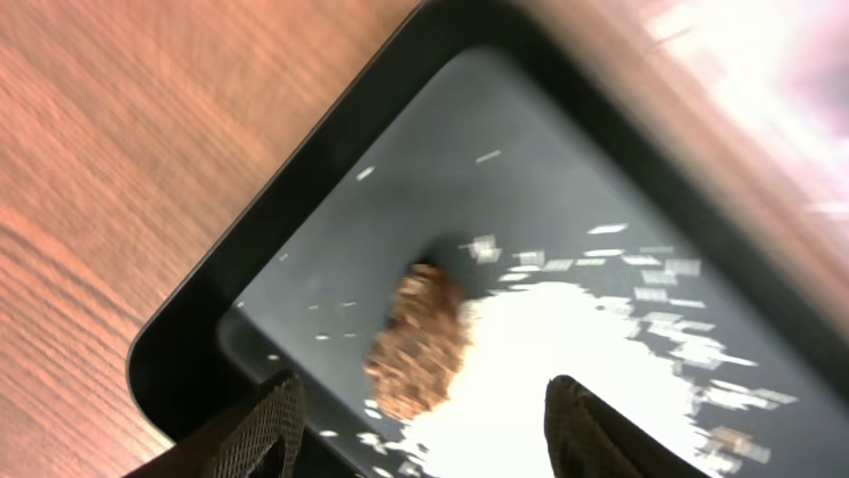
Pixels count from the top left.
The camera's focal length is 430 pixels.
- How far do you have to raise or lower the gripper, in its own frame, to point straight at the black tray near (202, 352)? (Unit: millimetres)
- down: 52 mm
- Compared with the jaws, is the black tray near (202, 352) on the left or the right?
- left
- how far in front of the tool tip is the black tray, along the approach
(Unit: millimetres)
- 73 mm
